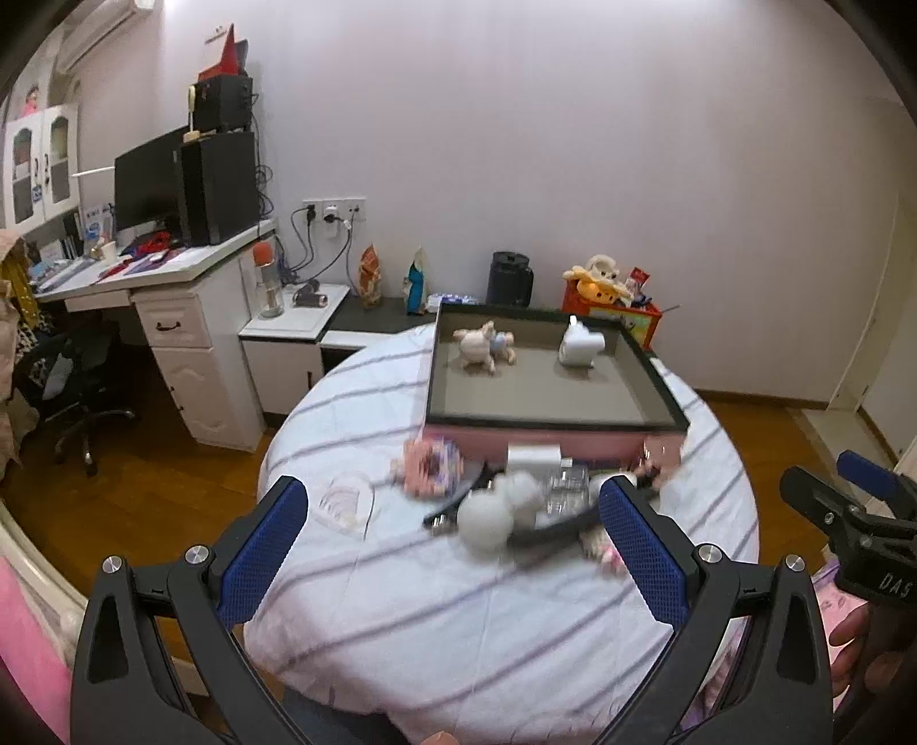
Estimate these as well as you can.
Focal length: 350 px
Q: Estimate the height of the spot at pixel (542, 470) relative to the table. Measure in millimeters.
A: around 21 millimetres
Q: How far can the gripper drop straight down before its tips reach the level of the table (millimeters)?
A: around 159 millimetres
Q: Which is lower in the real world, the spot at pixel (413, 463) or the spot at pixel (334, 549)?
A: the spot at pixel (334, 549)
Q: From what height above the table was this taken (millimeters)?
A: around 265 millimetres
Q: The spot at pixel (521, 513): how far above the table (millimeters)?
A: around 30 millimetres
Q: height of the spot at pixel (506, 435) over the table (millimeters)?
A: around 38 millimetres
